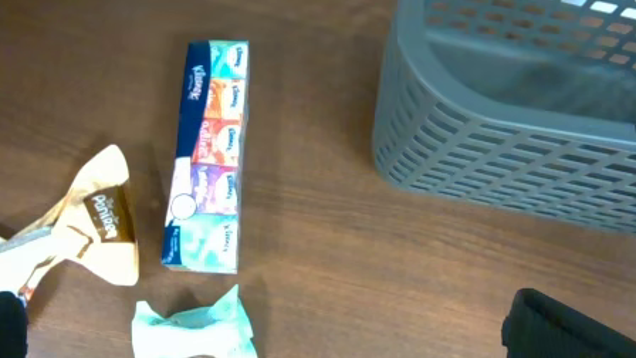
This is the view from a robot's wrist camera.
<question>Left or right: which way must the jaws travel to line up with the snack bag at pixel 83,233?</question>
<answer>left</answer>
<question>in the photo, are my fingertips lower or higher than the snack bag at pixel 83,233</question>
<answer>Lower</answer>
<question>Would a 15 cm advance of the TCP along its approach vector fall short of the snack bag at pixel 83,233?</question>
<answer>Yes</answer>
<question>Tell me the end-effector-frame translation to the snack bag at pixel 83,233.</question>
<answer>20.4 cm to the left, 20.4 cm down and 30.9 cm forward</answer>
